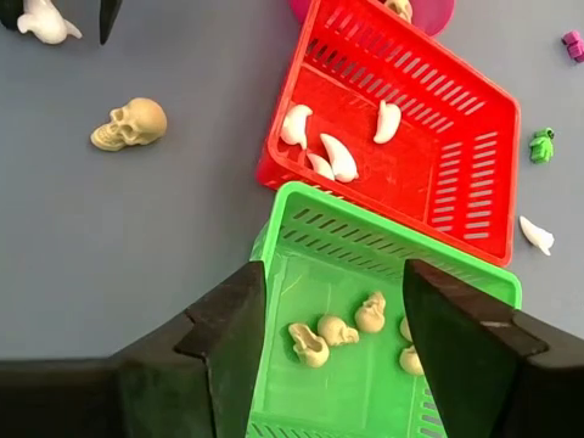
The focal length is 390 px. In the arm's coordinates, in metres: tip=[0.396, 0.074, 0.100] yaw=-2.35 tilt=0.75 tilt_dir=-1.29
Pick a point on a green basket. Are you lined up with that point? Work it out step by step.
Green basket: pixel (382, 303)
Spot straight below the gripper: (233, 307)
Offset right in the image ≈ 0.086 m
Offset up in the image ≈ 0.005 m
Image right, in the arm's axes = (cos(yaw), sin(yaw)) = (cos(-2.35), sin(-2.35)) = (-0.703, -0.711)
Image up, in the arm's axes = (-sin(yaw), cos(yaw)) = (0.711, -0.703)
Move = offset right × image right + offset up × image up = 0.086 × (-0.703, -0.711) + 0.005 × (0.711, -0.703) = (-0.057, -0.065) m
Goal = tip + move = (0.396, 0.074) + (-0.057, -0.065) = (0.339, 0.009) m
Length of the move = √((-0.057)² + (-0.065)²) = 0.086 m
Lined up (within 0.02 m)? 0.086 ≥ 0.02, so no
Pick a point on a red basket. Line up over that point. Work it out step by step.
Red basket: pixel (422, 144)
Spot straight below the gripper: (233, 307)
Offset right in the image ≈ 0.129 m
Offset up in the image ≈ 0.118 m
Image right, in the arm's axes = (cos(yaw), sin(yaw)) = (cos(-2.35), sin(-2.35)) = (-0.703, -0.711)
Image up, in the arm's axes = (-sin(yaw), cos(yaw)) = (0.711, -0.703)
Move = offset right × image right + offset up × image up = 0.129 × (-0.703, -0.711) + 0.118 × (0.711, -0.703) = (-0.007, -0.175) m
Goal = tip + move = (0.396, 0.074) + (-0.007, -0.175) = (0.389, -0.101) m
Length of the move = √((-0.007)² + (-0.175)²) = 0.175 m
Lined up before moving (within 0.02 m)? 0.175 ≥ 0.02, so no
